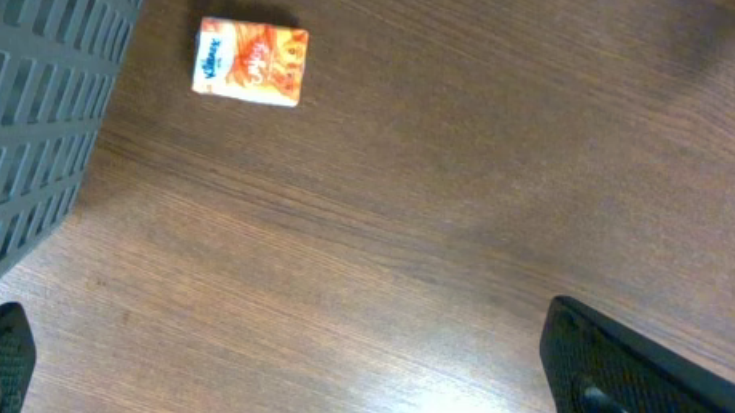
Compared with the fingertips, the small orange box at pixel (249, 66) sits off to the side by 29 millimeters to the left.
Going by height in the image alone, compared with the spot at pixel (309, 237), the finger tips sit lower.
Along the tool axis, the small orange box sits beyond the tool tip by 274 millimeters.
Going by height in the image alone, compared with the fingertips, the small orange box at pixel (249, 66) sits higher.
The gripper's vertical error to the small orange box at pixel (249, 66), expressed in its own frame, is 37 millimeters down.
